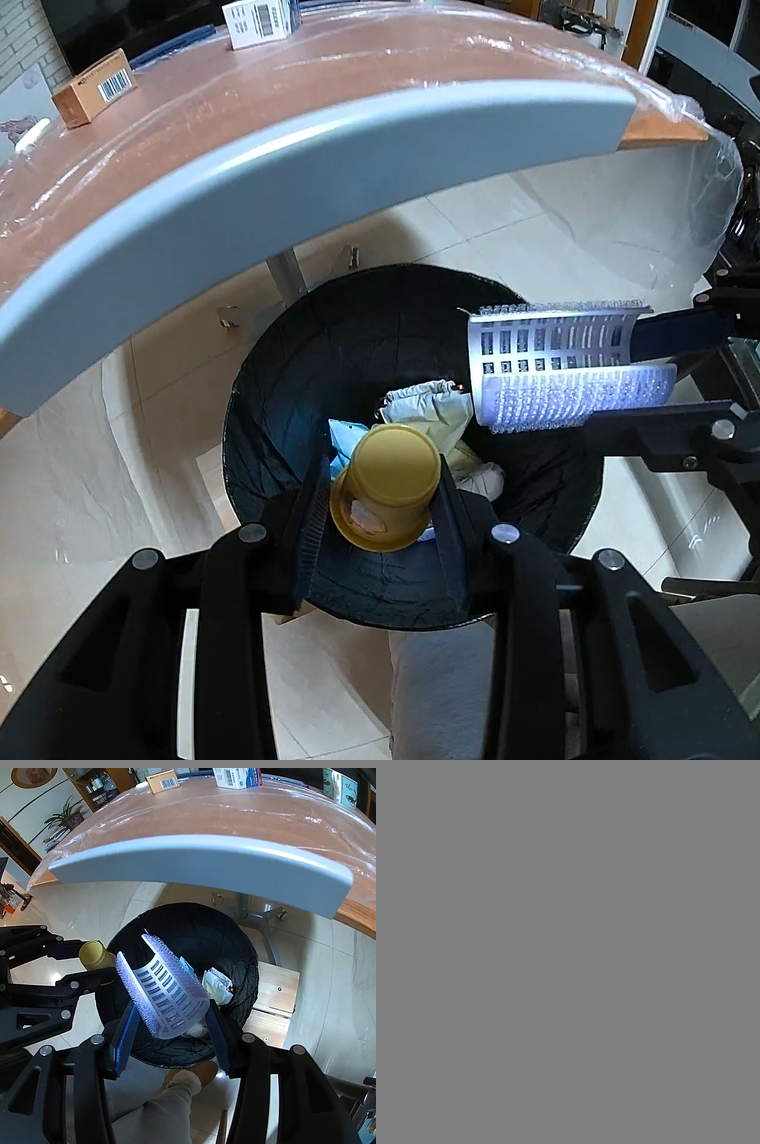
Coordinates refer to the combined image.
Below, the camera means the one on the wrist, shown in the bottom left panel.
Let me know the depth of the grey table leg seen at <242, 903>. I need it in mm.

712 millimetres

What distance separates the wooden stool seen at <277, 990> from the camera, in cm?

41.0 centimetres

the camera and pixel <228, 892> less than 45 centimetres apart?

nope

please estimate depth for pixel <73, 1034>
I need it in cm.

92.9 centimetres

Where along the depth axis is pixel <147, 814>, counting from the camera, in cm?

17.9 centimetres

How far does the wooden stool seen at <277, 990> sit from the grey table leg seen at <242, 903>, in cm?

43.1 centimetres

